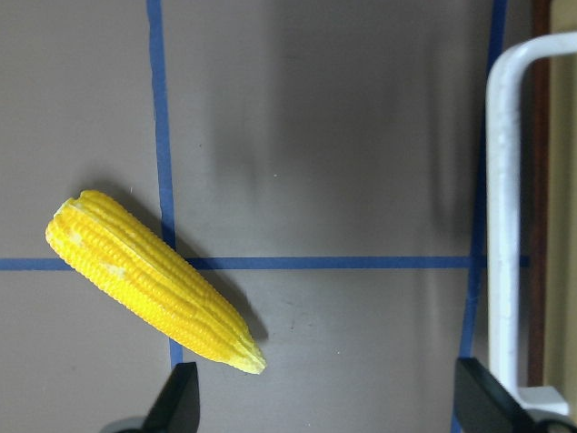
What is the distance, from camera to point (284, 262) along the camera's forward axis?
334 mm

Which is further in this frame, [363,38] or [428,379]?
[428,379]

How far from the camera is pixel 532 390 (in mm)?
217

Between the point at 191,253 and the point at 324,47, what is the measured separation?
182 mm

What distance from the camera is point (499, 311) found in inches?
7.46

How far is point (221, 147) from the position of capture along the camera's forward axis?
0.311 meters

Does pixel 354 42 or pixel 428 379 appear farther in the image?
pixel 428 379

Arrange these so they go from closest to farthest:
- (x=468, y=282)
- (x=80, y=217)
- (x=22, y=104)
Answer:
(x=80, y=217) → (x=22, y=104) → (x=468, y=282)

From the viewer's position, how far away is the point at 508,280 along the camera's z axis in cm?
18.4

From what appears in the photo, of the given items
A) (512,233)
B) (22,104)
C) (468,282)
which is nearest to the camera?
(512,233)

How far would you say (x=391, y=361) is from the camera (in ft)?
1.179

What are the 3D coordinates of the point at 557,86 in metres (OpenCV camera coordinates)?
(0.119, -0.057, 0.186)

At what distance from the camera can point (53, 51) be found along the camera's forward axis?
0.290 m

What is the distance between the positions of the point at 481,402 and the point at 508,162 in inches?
3.81

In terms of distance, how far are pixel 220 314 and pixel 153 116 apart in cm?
15.0

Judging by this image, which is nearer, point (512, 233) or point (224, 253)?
point (512, 233)

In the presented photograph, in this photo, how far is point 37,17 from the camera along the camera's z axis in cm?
28.4

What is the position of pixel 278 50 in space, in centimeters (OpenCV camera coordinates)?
(-0.7, -11.7, 29.7)

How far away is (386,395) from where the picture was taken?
0.367m

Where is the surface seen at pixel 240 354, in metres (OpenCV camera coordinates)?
(-0.036, 0.102, 0.312)

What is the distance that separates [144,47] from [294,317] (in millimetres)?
232

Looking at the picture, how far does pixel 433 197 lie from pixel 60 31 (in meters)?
0.293

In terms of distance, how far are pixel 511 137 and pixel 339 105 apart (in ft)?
0.514
